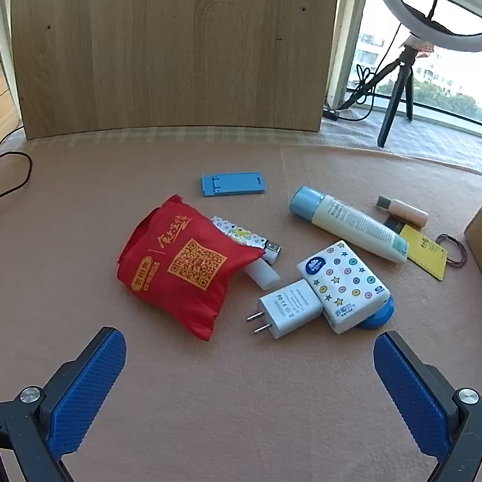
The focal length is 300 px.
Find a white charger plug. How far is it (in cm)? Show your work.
Position in the image: (290, 306)
Edge pixels: (273, 290), (294, 330)
Apparent size = sqrt((294 - 273)**2 + (330 - 290)**2) = 45 px
Real size ~ 3.8 cm
Depth = focal length * real size / apparent size = 300 * 3.8 / 45 = 25.3 cm
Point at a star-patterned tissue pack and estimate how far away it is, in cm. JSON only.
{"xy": [344, 284], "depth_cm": 24.7}
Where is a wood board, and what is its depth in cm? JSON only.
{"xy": [175, 20], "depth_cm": 34.9}
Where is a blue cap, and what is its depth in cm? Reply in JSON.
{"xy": [378, 316], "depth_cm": 25.4}
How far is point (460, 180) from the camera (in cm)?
43.7
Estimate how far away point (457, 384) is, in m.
0.22
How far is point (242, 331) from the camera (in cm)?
25.4
